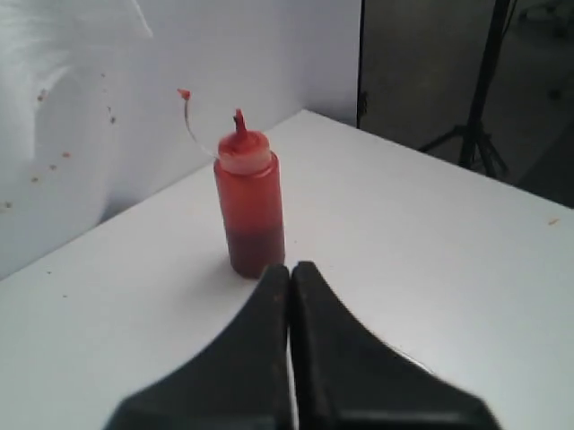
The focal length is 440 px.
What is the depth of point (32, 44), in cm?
42.3
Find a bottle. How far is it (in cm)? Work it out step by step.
Pixel: (248, 210)
Opposite edges: (219, 198), (280, 188)
Size in the image = √((280 - 219)² + (198 - 188)²) = 62 px
Physical size ≈ 6.3 cm
Depth = focal length × physical size / size in the image = 440 × 6.3 / 62 = 44.7 cm
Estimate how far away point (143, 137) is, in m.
0.605
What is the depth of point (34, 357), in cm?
45.2
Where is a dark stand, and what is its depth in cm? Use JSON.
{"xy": [488, 81], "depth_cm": 137.9}
